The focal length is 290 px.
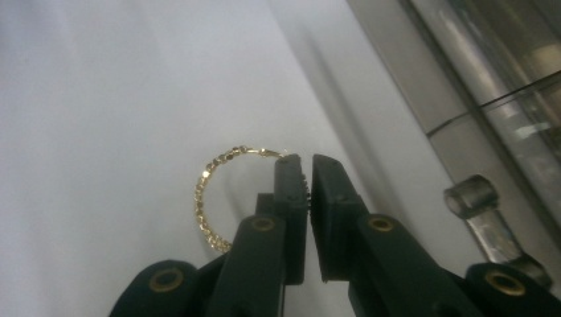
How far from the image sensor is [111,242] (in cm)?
12.3

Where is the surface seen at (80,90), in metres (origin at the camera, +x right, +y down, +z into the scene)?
(-0.098, -0.034, 0.141)

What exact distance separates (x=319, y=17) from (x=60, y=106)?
139mm

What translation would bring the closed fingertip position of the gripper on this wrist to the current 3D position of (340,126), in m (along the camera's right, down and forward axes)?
(0.021, -0.022, 0.027)

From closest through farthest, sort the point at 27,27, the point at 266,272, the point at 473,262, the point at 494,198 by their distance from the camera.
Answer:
the point at 266,272 < the point at 494,198 < the point at 473,262 < the point at 27,27

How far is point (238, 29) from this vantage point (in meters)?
0.152

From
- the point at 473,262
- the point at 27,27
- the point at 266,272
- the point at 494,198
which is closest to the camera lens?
the point at 266,272

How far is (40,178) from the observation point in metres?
0.129

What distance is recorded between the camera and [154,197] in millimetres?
128

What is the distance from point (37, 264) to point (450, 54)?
21.9 centimetres

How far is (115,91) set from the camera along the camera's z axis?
14.1 cm

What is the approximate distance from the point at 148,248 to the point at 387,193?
108 mm

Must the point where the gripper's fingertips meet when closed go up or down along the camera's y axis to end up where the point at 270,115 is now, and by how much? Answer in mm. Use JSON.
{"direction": "up", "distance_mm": 27}

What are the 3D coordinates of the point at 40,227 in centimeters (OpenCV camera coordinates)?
(-10.4, 3.0, 12.4)

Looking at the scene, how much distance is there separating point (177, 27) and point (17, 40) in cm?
8.1

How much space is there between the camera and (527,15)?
0.412 feet

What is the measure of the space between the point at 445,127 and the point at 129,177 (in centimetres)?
15.3

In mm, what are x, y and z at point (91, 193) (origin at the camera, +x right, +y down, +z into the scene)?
(-84, 16, 128)

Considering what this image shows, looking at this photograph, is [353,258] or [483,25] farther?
[483,25]

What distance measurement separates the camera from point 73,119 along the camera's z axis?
137mm

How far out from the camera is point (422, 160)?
137 mm

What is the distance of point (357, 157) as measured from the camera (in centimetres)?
13.6

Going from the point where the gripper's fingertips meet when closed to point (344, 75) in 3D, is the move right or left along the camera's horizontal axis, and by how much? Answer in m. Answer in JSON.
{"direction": "right", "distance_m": 0.024}

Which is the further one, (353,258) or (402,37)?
(402,37)

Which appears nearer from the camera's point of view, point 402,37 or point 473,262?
point 473,262

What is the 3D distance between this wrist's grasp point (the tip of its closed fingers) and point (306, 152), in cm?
2.5

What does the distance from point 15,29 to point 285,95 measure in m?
0.144
